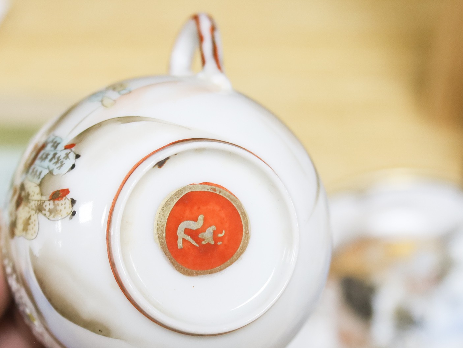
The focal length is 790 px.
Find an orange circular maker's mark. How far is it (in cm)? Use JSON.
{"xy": [202, 228], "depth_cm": 16.9}
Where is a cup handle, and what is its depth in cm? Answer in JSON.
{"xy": [206, 47], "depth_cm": 19.6}
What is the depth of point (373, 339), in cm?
27.2
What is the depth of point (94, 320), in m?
0.170
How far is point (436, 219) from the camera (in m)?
0.289
